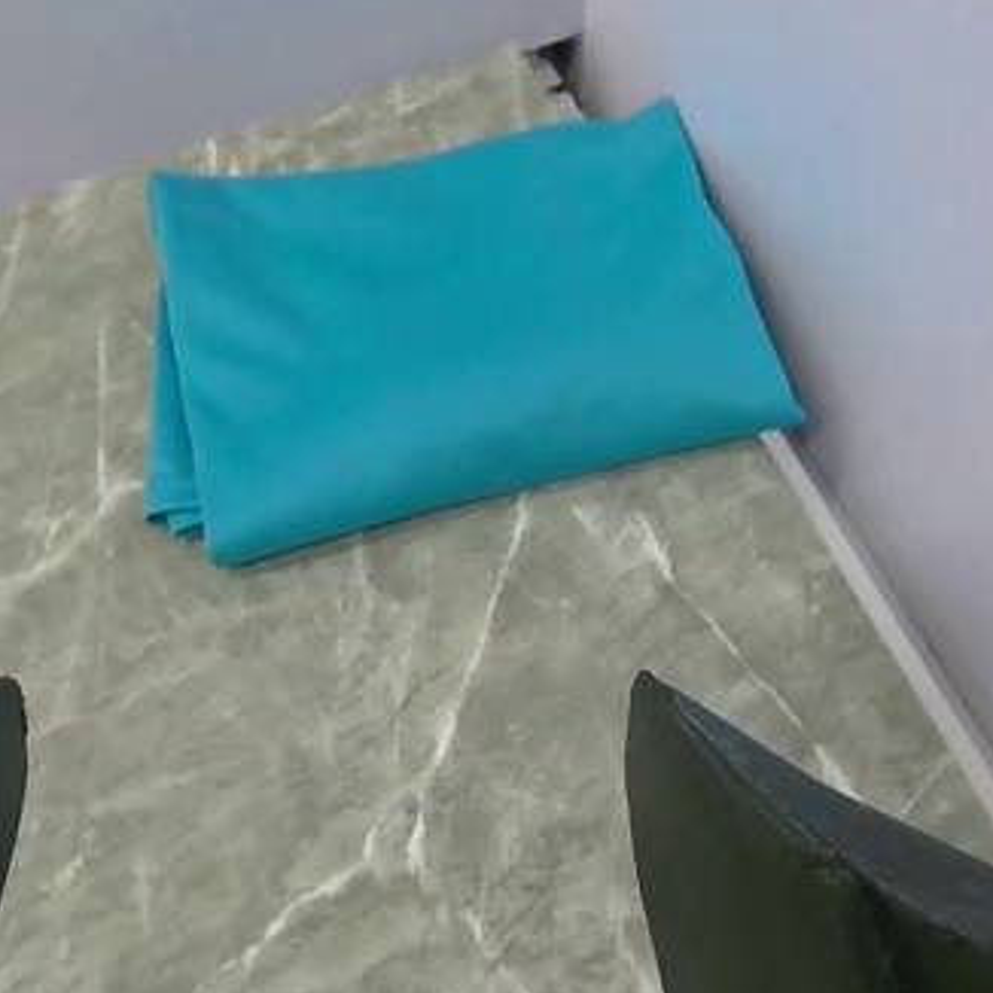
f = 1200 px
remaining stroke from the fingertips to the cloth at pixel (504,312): 30.6 centimetres
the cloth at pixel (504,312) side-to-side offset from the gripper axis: 6.0 centimetres right
